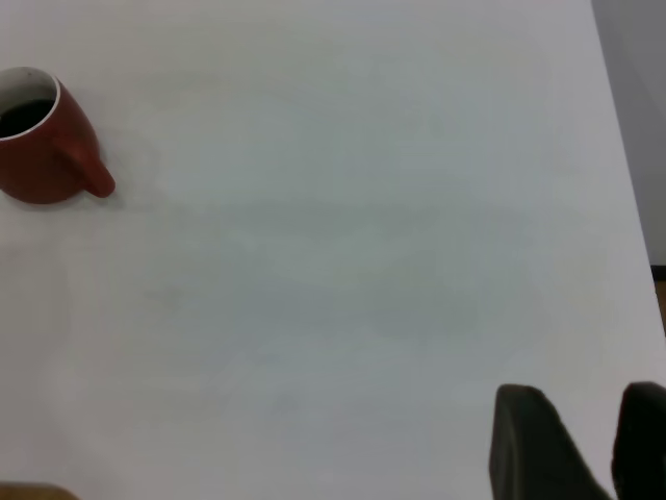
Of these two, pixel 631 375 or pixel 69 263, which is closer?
pixel 631 375

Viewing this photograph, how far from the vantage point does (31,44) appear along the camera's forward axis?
2.167 feet

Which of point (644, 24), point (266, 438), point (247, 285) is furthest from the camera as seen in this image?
point (644, 24)

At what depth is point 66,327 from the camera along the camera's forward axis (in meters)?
0.510

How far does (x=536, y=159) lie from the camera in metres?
0.595

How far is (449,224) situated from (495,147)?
100mm

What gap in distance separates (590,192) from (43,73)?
1.580 feet

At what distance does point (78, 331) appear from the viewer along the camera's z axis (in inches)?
19.99

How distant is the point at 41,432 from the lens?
0.469 metres

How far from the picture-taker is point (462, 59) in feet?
2.153

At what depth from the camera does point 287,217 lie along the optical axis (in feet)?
1.843

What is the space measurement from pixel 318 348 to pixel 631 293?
0.864 ft

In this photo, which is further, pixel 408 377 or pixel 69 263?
pixel 69 263

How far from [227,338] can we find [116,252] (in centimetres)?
12.7

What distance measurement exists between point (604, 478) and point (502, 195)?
9.77 inches

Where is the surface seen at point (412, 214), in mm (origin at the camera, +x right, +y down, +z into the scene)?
(76, -37, 564)

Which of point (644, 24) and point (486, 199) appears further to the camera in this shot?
point (644, 24)

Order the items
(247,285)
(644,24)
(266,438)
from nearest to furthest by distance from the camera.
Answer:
(266,438), (247,285), (644,24)

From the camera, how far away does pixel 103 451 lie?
46.3 centimetres

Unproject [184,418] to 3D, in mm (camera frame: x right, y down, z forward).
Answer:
(-106, 122, 475)

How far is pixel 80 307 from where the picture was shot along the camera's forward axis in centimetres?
51.8

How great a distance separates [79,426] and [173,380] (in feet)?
0.240

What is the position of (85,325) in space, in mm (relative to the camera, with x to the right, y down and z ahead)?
(-193, 56, 510)
